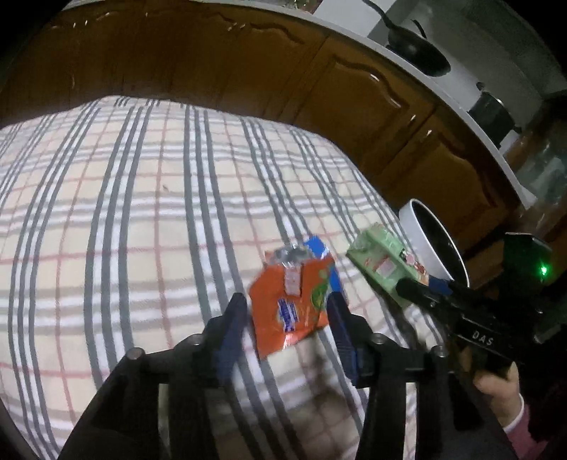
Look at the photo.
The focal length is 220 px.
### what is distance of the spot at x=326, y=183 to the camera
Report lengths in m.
0.274 m.

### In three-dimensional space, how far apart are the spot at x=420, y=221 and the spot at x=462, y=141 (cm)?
40.7 cm.

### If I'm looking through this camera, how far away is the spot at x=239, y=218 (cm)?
18.1 cm.

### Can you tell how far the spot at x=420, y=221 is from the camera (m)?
0.394 m.

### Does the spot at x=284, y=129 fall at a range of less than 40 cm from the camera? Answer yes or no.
Yes.

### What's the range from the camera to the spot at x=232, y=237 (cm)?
16.7 cm.

